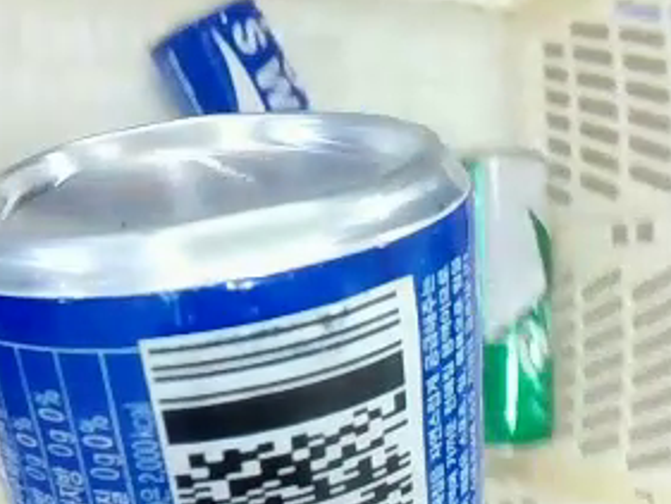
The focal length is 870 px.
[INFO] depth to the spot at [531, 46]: 42.8 cm
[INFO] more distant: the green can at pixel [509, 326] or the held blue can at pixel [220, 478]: the green can
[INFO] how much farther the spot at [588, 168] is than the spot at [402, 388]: 30.0 cm
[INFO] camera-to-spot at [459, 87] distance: 43.2 cm
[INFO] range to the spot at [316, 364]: 7.8 cm
